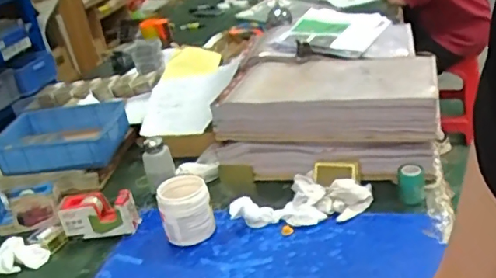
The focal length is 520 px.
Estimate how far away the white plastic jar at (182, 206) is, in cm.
98.3
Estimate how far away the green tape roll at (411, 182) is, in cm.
100.4
